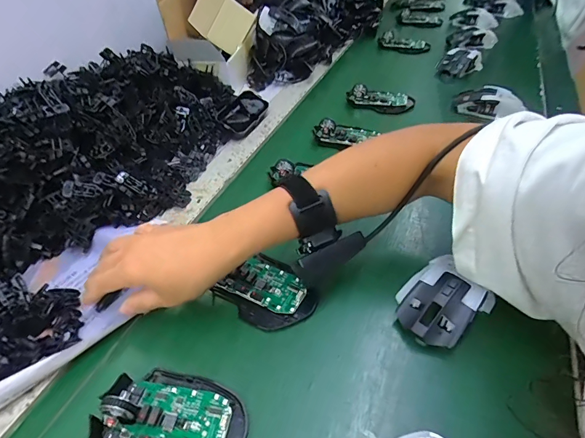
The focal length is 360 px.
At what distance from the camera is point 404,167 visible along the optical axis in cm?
31.6

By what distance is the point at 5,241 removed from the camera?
0.388m

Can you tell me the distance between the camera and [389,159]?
1.028 feet

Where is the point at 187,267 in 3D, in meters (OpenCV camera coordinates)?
(-0.087, 0.040, 0.301)

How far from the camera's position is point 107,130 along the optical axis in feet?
1.647

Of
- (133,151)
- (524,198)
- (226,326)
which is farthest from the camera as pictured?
(133,151)

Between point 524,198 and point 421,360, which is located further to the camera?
point 421,360

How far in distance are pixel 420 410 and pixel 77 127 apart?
53.2cm

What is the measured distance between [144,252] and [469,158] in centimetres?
27.3

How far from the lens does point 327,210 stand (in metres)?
0.316

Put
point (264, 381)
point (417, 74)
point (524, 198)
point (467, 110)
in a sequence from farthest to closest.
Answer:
point (417, 74), point (467, 110), point (264, 381), point (524, 198)

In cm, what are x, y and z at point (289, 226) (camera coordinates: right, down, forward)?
(-0.3, 0.6, 30.8)

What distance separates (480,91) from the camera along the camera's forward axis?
2.018 ft

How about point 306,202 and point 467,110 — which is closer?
point 306,202

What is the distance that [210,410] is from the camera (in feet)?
0.924

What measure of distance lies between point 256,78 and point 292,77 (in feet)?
0.240

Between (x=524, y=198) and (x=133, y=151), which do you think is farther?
(x=133, y=151)

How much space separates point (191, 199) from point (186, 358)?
0.725 feet

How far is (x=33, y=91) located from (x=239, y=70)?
349 millimetres

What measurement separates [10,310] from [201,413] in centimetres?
22.2

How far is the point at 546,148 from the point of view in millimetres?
243

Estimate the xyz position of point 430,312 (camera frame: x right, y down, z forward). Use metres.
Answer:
(0.120, 0.081, 0.316)

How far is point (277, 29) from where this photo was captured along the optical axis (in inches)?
31.70
